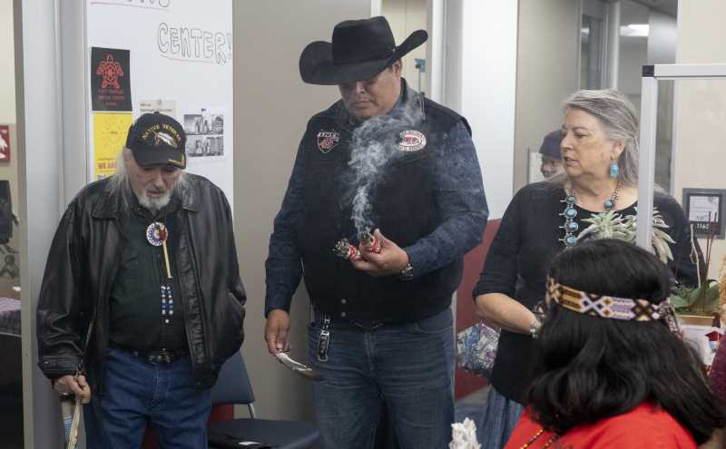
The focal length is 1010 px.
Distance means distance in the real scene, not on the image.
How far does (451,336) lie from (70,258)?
54.5 inches

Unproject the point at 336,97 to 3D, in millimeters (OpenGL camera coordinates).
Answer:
(-145, 688, -5469)

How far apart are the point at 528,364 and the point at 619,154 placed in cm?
76

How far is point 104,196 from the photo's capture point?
3.66 m

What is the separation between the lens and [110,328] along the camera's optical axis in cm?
365

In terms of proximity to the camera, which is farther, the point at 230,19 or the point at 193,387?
the point at 230,19

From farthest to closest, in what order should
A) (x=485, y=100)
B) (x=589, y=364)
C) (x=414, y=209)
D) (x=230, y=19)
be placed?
(x=485, y=100)
(x=230, y=19)
(x=414, y=209)
(x=589, y=364)

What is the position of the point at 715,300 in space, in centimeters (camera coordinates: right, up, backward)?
(85, -18, -245)

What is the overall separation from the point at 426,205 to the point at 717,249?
1208mm

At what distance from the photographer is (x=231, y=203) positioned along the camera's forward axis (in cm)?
482

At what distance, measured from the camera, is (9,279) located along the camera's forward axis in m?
3.84

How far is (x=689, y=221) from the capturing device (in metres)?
2.51

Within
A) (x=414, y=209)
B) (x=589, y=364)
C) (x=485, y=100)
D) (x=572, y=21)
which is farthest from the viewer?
(x=572, y=21)

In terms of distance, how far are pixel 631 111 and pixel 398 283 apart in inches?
38.1

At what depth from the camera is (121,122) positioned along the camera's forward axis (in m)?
4.03

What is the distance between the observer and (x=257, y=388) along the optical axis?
507cm

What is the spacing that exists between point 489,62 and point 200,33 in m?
3.13

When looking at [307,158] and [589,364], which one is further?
[307,158]

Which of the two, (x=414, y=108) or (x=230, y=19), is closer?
(x=414, y=108)

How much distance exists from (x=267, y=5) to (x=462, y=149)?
1858 mm

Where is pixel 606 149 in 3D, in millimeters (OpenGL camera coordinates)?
(791, 245, -3281)

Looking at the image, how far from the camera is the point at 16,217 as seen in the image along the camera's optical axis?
379cm

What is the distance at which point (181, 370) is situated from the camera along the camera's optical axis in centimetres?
377
